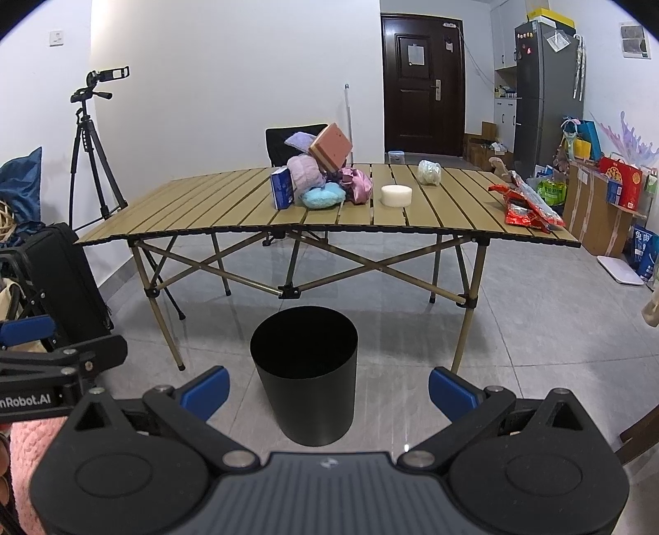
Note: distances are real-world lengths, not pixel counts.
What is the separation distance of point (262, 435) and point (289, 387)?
0.277 metres

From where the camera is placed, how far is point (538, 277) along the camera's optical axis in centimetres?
122.0

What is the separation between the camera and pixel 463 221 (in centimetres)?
49.8

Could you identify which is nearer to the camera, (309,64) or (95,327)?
(95,327)

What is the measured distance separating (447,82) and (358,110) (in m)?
2.608

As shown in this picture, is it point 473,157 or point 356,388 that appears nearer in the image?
point 356,388

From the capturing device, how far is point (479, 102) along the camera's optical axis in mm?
3269

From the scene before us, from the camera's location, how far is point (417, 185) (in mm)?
688

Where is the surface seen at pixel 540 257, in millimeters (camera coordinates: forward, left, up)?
(1378, -1146, 222)

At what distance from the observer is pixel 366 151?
1953 mm

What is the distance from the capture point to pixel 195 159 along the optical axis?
2.089 m

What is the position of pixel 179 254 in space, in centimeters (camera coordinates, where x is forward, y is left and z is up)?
(161.1, 87.6, 25.4)

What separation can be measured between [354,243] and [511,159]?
273.8 cm

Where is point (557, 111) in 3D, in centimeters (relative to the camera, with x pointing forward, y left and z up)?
(179.8, -203.8, 168.1)

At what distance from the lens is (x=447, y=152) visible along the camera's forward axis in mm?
3788

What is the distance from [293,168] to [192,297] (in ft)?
2.969

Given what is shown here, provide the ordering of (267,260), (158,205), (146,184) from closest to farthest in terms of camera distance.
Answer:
(158,205), (267,260), (146,184)

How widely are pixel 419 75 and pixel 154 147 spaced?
3.420m

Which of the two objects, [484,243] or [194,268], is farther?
[194,268]

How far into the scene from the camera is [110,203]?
1.129 metres

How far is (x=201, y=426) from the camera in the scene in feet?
0.218

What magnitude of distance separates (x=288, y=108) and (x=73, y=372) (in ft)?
7.202

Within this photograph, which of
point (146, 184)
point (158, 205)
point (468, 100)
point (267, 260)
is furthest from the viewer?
point (468, 100)
